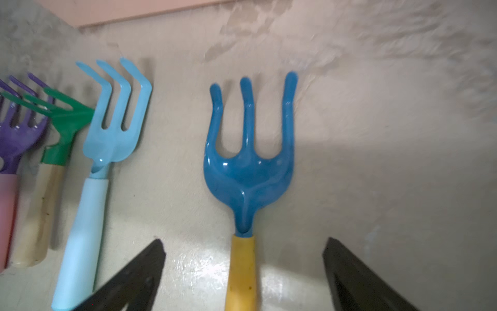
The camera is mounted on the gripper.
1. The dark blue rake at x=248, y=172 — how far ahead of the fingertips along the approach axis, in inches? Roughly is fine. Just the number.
2
